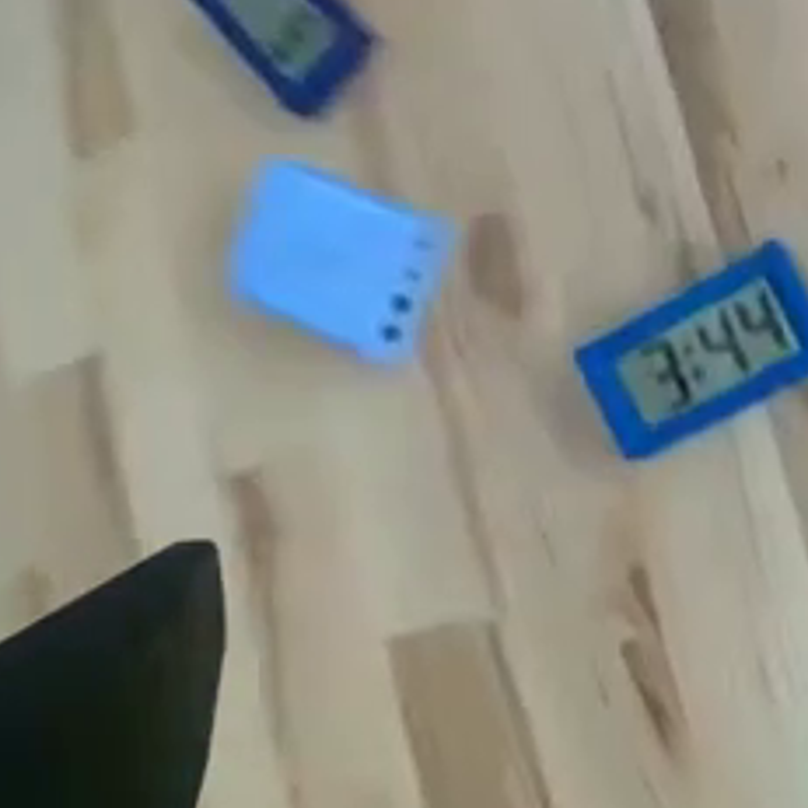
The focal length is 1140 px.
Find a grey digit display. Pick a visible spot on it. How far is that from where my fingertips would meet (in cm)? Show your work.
Where the fingertips would meet: pixel (556, 577), depth ≈ 10.9 cm
Grey digit display: pixel (732, 337), depth ≈ 29.8 cm
Ahead = object depth - fingertip depth = 29.8 - 10.9 = 18.9 cm
Right of the fingertips ≈ 6.5 cm
Down from the fingertips ≈ -3.1 cm
Distance = √(ahead² + right² + down²) = √(18.9² + 6.5² + (-3.1)²) = 20.2 cm
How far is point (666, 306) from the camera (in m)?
0.30
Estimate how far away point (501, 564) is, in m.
0.34
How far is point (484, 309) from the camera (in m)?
0.34
